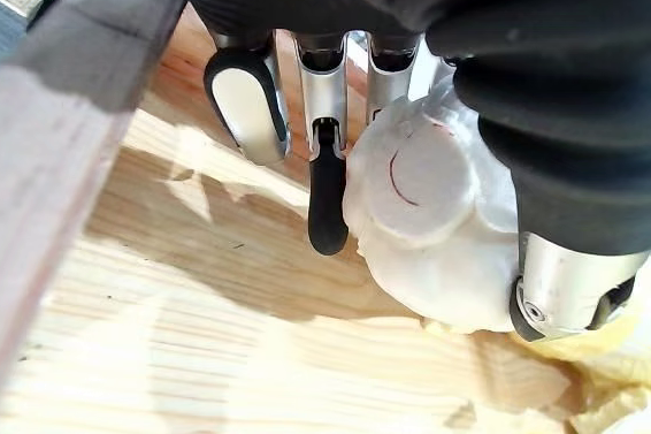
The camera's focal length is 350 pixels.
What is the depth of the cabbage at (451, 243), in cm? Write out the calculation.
Actual size ≈ 8.5 cm
Opposite edges: (379, 115), (501, 330)
Size in pixels = √((501 − 379)² + (330 − 115)²) = 247 px
Depth = focal length × actual size / size in pixels = 350 × 8.5 / 247 = 12.0 cm
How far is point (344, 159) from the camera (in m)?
0.15
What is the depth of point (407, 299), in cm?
12.1
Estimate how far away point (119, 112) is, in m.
0.12
